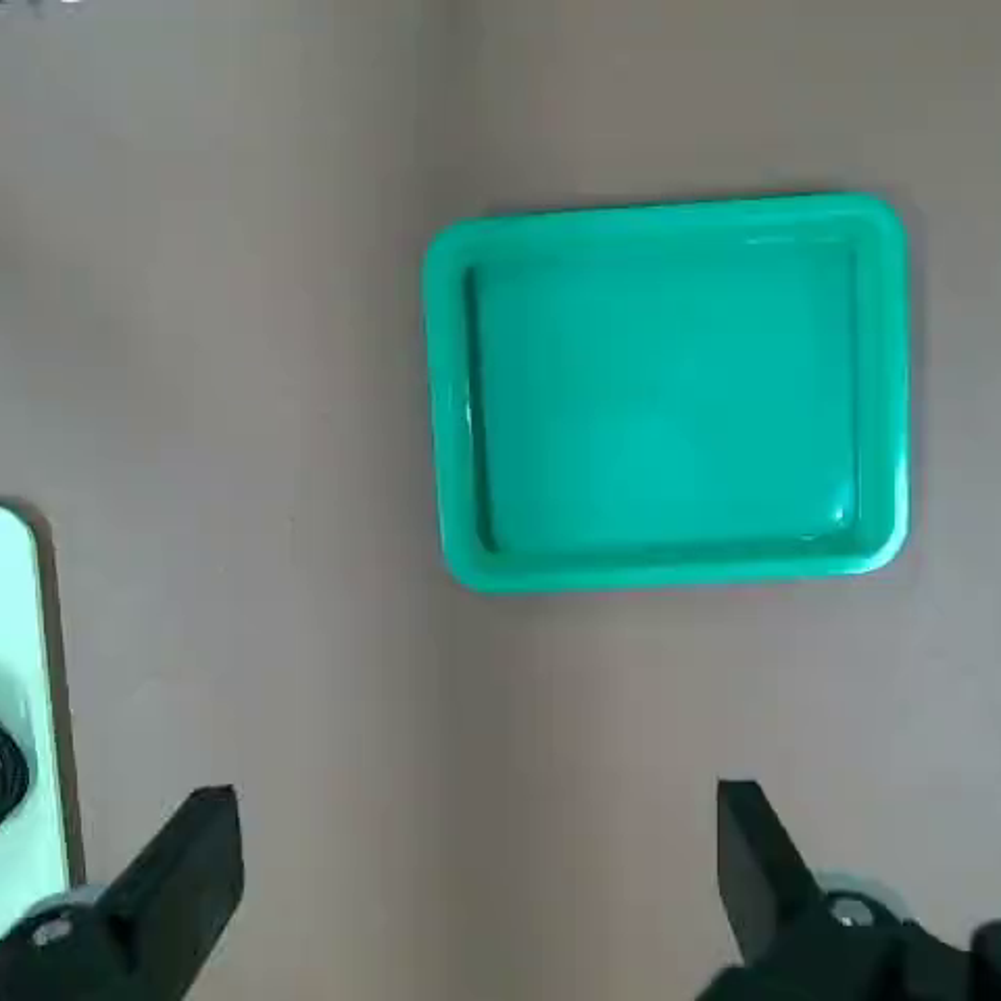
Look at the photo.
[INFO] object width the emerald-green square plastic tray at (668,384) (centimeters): 34
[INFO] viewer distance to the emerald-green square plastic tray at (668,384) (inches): 23
